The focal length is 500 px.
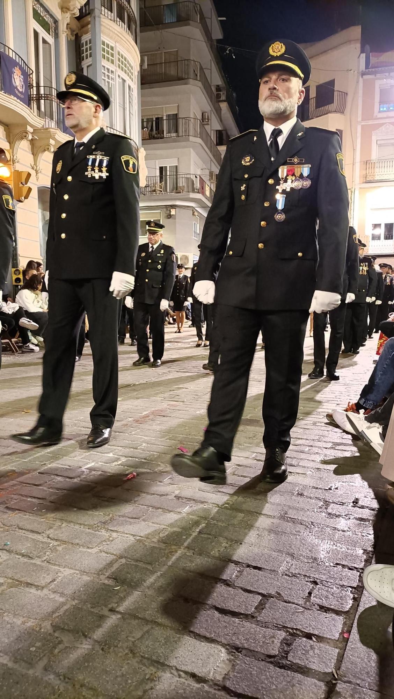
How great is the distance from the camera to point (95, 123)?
346 cm

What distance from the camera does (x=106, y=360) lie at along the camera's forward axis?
3.42 m

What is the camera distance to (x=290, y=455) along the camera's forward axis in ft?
10.7

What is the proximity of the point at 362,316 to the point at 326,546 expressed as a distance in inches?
312

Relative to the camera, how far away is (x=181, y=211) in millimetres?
29078

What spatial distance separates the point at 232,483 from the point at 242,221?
1415 mm

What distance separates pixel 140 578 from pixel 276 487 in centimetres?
110

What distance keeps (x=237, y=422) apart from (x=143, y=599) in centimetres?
112

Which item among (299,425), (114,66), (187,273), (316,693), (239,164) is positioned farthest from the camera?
(187,273)

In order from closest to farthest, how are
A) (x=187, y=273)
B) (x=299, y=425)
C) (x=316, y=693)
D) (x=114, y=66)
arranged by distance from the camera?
1. (x=316, y=693)
2. (x=299, y=425)
3. (x=114, y=66)
4. (x=187, y=273)

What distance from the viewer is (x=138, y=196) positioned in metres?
3.47

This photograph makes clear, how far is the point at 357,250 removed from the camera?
23.0 ft

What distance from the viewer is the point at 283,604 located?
164 cm

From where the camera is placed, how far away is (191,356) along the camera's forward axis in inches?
355

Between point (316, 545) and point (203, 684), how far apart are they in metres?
0.88

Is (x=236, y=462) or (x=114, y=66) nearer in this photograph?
(x=236, y=462)

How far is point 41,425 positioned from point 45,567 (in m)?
1.62

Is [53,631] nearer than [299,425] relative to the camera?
Yes

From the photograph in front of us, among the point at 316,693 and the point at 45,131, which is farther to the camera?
the point at 45,131

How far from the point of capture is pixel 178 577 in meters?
1.78

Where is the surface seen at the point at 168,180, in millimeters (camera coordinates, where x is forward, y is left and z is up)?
(29016, 1684, 9851)

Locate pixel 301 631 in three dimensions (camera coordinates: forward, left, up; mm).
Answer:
(1510, -319, -856)

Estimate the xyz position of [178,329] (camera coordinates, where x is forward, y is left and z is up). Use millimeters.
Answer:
(16016, 592, 648)
